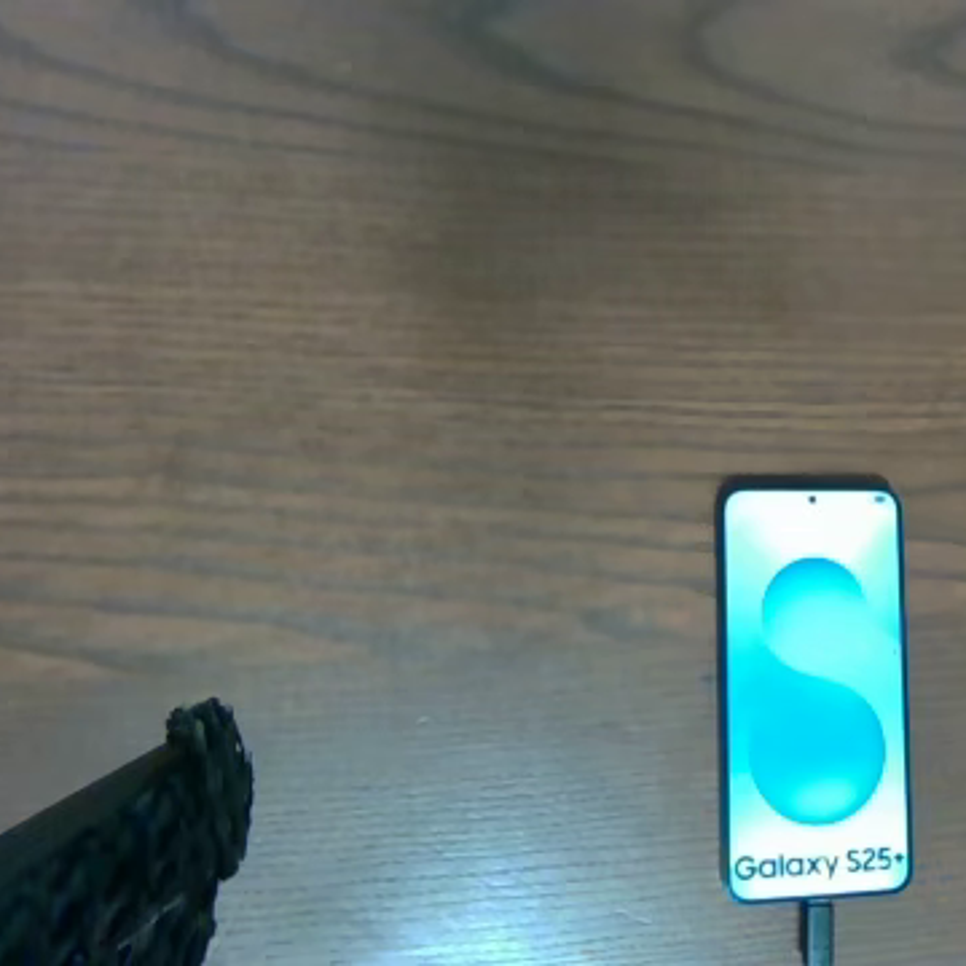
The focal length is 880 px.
gripper lateral delta to the phone at (809, 527): Right: 0.076 meters.
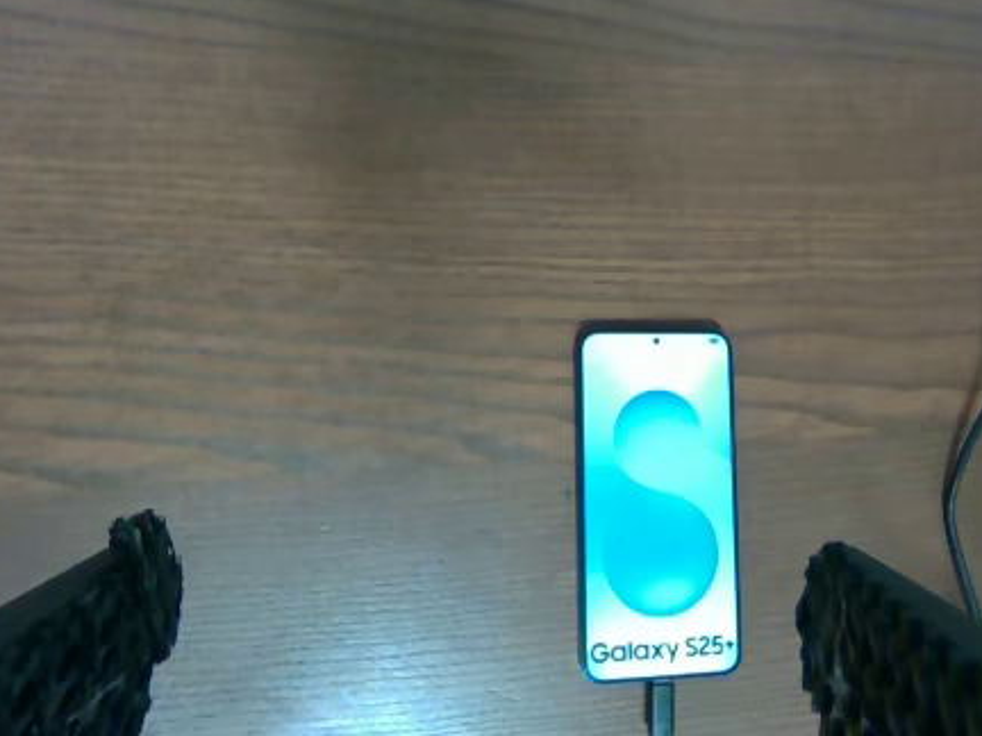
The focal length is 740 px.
gripper lateral delta to the phone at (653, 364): Right: 0.076 meters.
